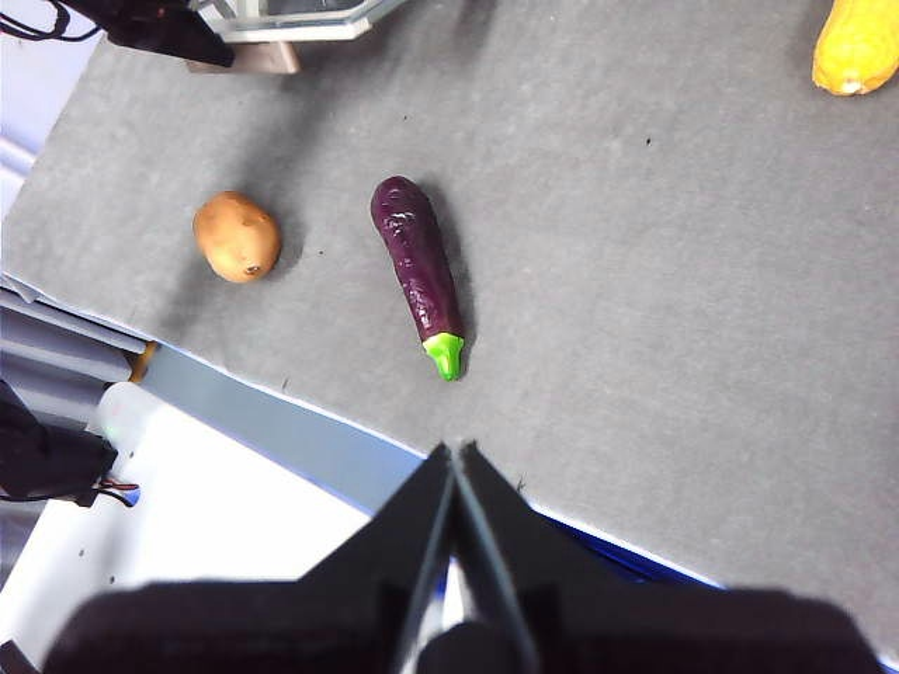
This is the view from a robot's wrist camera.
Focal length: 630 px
- What's the minimum gripper opening that fits around the potato?
- ~0.062 meters
- In this picture, how far from the camera is the potato?
- ~0.515 meters
- Check whether the width of the eggplant is under 0.02 meters. Reply YES or NO.
- NO
- Measure longest side of the eggplant.
- ~0.151 meters
- Distance of the table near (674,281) relative to the potato near (238,238)?
- ~0.339 meters
- Estimate the camera's range to the eggplant.
- ~0.447 meters
